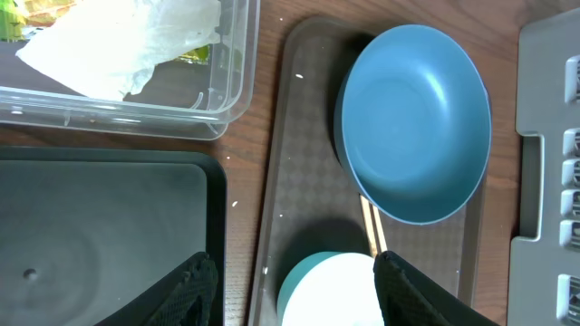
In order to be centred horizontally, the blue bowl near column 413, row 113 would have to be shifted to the left.
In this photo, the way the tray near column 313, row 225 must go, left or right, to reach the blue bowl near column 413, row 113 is right.
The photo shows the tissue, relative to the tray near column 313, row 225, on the left.
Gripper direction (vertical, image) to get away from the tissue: down.
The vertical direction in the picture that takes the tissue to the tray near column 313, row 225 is down.
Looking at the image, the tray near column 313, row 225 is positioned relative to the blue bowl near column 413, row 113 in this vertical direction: down.
